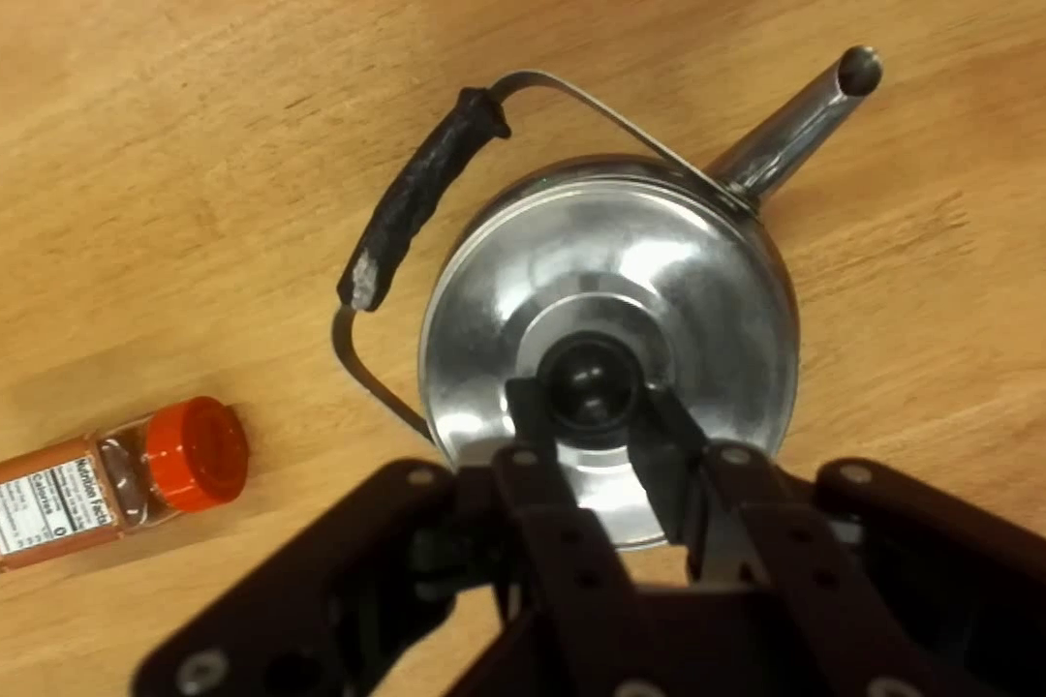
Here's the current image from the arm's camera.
Q1. Would you mind estimating how wide the lid seen at <194, 434> is?
A1. 1.6 inches

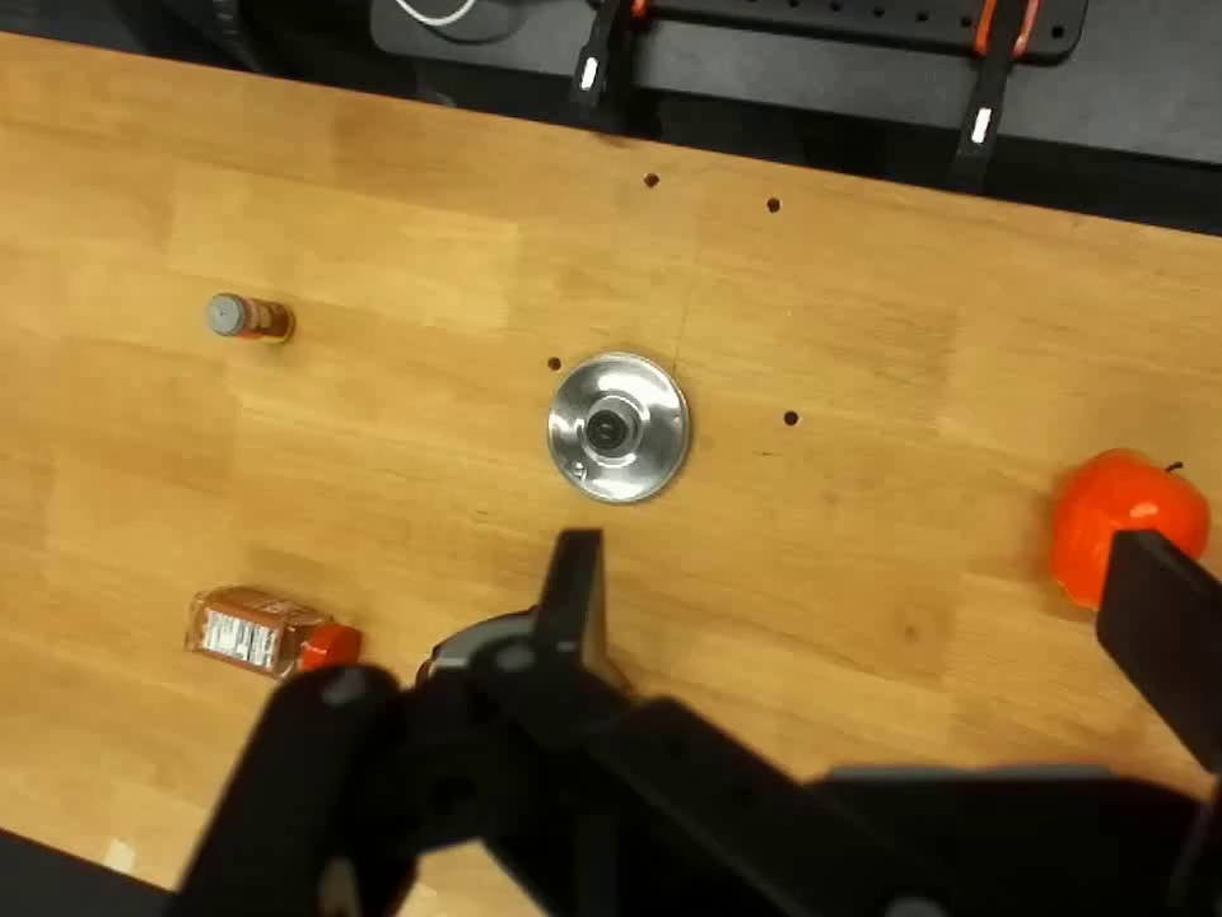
Q2. Would you mind estimating how wide the round silver disc seen at <620, 418> is?
A2. 3.7 inches

